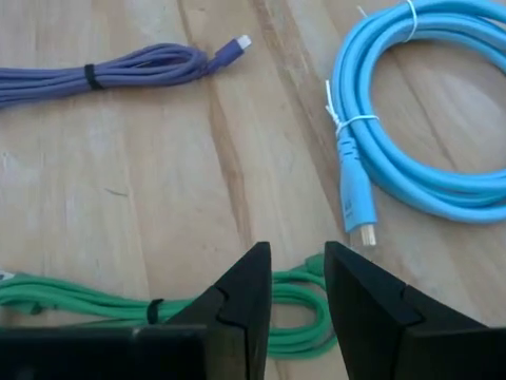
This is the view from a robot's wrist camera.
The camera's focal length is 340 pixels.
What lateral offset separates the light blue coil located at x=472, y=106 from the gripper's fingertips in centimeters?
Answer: 11.1 cm to the right, roughly.
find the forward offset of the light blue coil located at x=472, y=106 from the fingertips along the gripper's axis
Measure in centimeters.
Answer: Around 10.6 cm to go.
